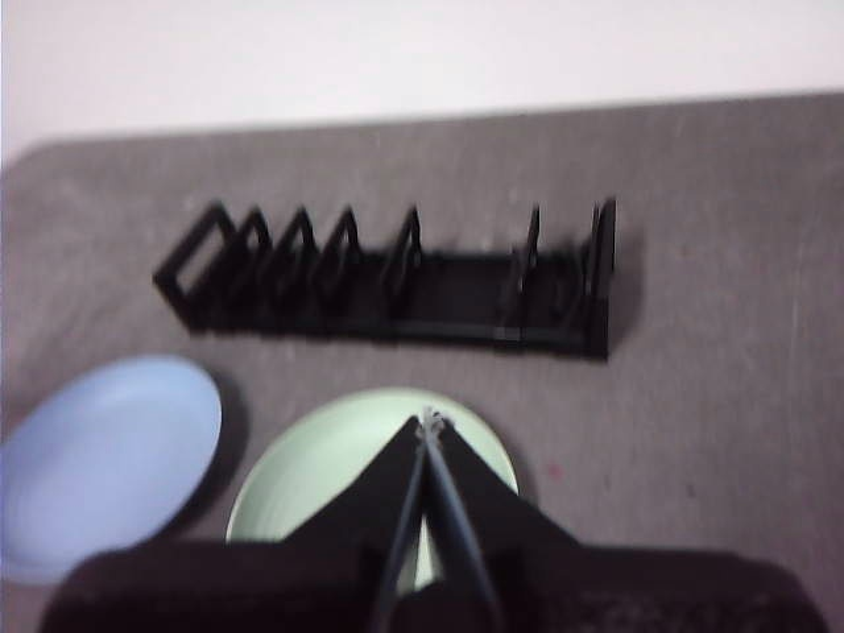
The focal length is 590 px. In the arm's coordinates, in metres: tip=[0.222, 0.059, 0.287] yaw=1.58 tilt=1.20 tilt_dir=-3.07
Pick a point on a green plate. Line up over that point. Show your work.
Green plate: pixel (330, 480)
Where the gripper would land: below the picture
Error right in the picture ≈ -0.122 m
Error up in the picture ≈ 0.163 m
Picture right, in the arm's axes = (cos(yaw), sin(yaw)) = (cos(1.58), sin(1.58)) = (-0.009, 1.000)
Picture up, in the arm's axes = (-sin(yaw), cos(yaw)) = (-1.000, -0.009)
Move = error right * picture right + error up * picture up = -0.122 * (-0.009, 1.000) + 0.163 * (-1.000, -0.009) = (-0.162, -0.123) m
New position = tip + move = (0.222, 0.059) + (-0.162, -0.123) = (0.060, -0.064) m
Length of the move = sqrt((-0.162)^2 + (-0.123)^2) = 0.203 m
Lined up before moving (within 0.02 m)? 0.203 >= 0.02, so no
